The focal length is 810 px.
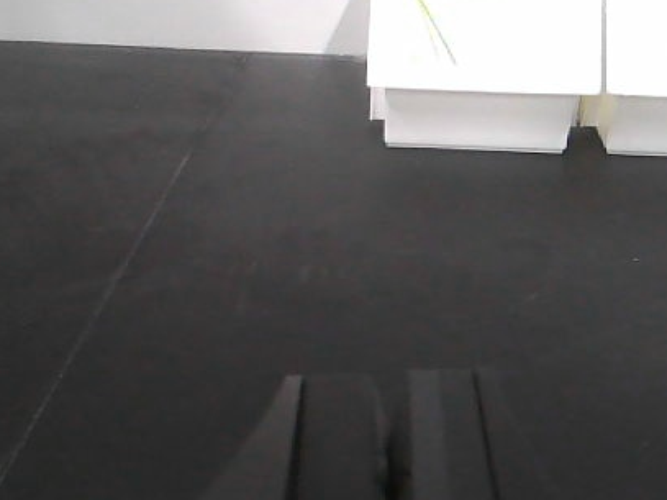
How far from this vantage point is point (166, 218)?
1.589 feet

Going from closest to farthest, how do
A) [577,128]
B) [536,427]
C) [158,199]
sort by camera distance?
[536,427]
[158,199]
[577,128]

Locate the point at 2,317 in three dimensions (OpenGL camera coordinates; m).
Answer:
(-0.159, -0.032, -0.405)

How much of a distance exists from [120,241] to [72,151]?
133 millimetres

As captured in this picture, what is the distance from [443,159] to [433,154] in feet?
0.035

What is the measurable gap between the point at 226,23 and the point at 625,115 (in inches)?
15.18

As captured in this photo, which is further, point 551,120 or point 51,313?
point 551,120

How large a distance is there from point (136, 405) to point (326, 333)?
0.302ft

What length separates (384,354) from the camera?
37.5 centimetres

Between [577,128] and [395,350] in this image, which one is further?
[577,128]

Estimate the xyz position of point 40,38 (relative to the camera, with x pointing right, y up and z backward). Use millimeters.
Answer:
(-272, 198, -774)

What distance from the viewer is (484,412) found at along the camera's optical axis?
10.2 centimetres

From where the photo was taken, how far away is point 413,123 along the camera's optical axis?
557 millimetres

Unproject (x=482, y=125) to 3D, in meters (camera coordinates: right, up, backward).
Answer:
(0.104, 0.086, -0.552)

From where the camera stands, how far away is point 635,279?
0.428 m

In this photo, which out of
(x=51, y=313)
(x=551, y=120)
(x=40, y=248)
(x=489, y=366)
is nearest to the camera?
(x=489, y=366)

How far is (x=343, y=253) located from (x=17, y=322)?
0.548 feet

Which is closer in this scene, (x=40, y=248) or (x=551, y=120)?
(x=40, y=248)

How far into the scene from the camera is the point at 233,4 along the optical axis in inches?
29.22

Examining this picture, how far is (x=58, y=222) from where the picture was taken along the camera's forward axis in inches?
19.05

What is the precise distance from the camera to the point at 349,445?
3.88 inches

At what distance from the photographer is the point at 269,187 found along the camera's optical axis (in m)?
0.518

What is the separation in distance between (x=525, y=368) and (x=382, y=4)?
277 mm
